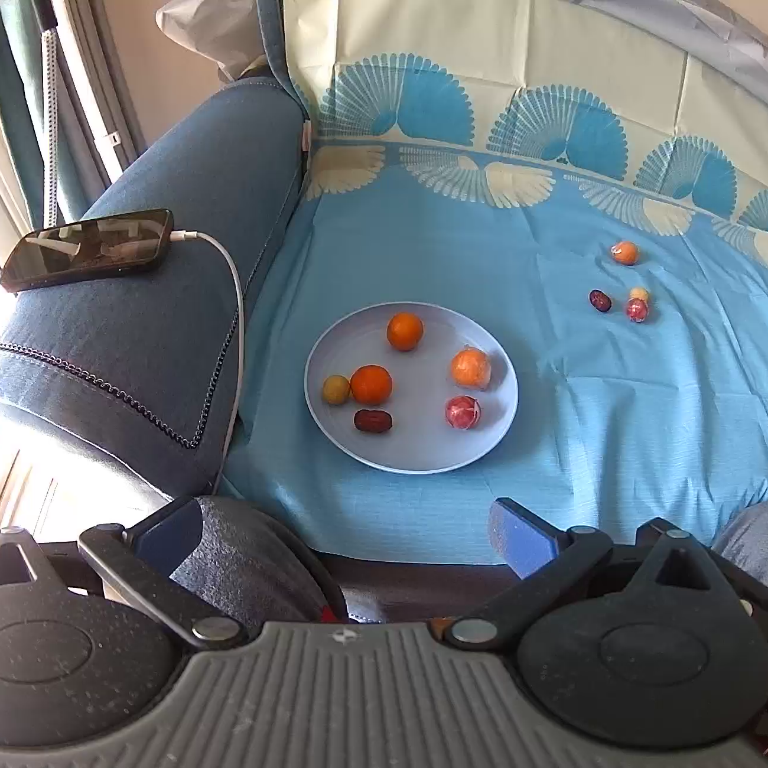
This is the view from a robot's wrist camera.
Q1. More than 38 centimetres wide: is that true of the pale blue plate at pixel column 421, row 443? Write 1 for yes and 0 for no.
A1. 0

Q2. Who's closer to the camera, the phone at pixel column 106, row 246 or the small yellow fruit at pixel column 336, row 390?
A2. The phone

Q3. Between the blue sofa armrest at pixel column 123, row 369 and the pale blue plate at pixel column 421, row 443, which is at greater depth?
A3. The pale blue plate

